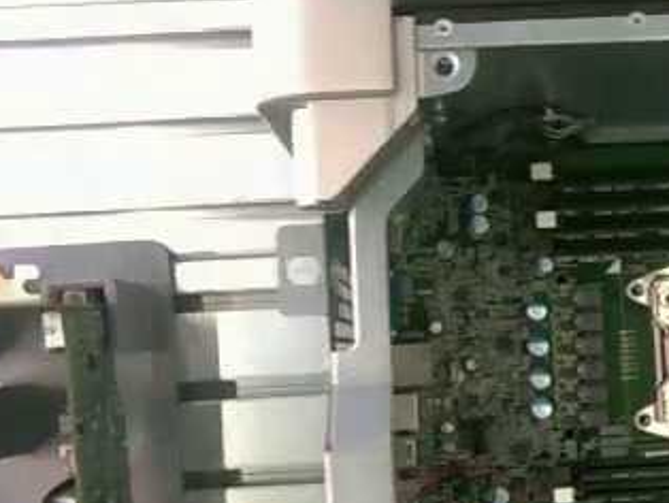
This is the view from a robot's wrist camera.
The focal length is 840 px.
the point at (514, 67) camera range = 23.8cm.
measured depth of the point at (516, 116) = 30.5cm.
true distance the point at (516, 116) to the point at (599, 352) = 10.9cm.
